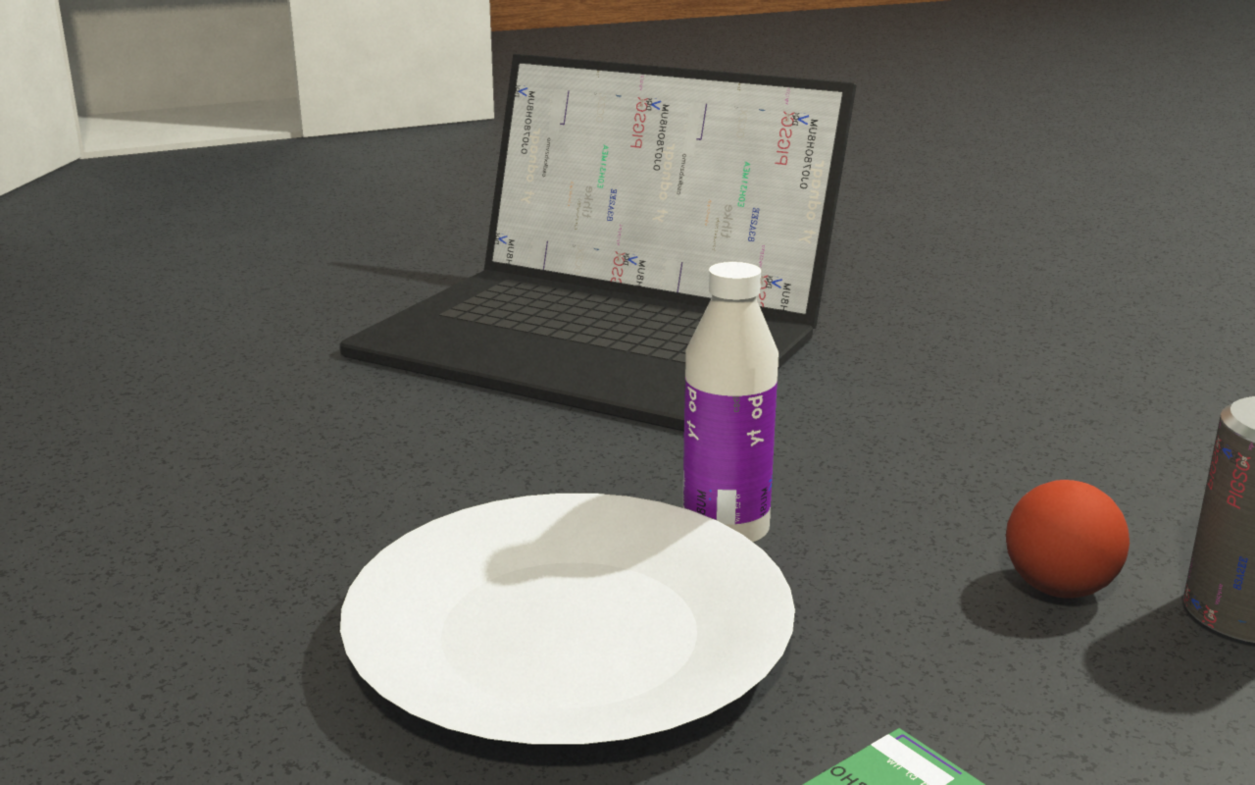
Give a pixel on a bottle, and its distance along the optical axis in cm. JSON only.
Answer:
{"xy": [730, 405], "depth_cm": 74.9}

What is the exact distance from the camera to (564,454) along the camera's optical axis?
0.902 m

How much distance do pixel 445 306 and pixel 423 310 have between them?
0.022 m

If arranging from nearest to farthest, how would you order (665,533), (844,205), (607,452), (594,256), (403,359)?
(665,533), (607,452), (403,359), (594,256), (844,205)

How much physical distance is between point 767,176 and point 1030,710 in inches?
23.59

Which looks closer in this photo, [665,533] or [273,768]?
[273,768]

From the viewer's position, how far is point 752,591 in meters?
0.708

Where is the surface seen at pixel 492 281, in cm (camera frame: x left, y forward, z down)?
(12.8, 121.8, -10.6)

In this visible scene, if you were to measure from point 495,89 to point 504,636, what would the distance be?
166.2 centimetres

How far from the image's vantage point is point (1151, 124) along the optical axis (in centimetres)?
194.9

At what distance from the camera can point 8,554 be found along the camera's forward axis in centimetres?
77.5

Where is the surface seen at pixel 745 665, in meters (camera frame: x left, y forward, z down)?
(-0.059, 0.642, 0.137)

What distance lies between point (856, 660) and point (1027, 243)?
819 millimetres

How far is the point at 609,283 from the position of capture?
3.911 ft

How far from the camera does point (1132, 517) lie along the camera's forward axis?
2.689 feet

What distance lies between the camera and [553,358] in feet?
3.400

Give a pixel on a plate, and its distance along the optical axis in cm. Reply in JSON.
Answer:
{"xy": [567, 618], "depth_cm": 70.5}

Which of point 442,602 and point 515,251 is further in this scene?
point 515,251

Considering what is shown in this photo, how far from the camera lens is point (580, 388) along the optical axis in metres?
0.981
